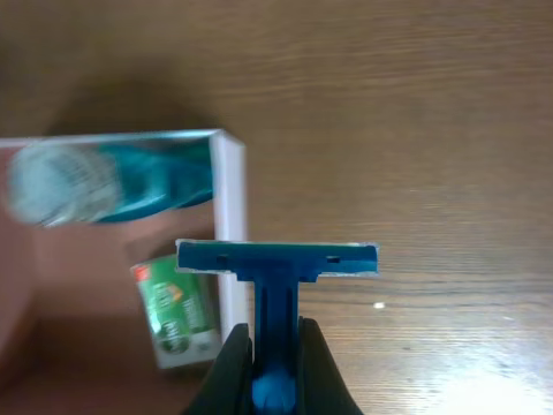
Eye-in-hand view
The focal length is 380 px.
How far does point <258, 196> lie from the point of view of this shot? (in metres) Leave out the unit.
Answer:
0.306
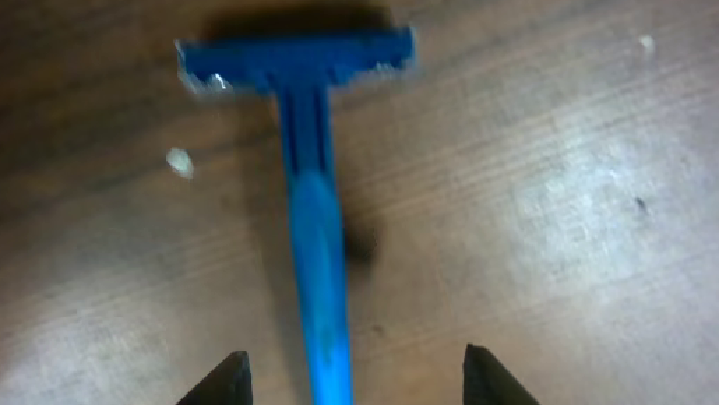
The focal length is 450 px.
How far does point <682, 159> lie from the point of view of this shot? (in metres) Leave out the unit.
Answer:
0.110
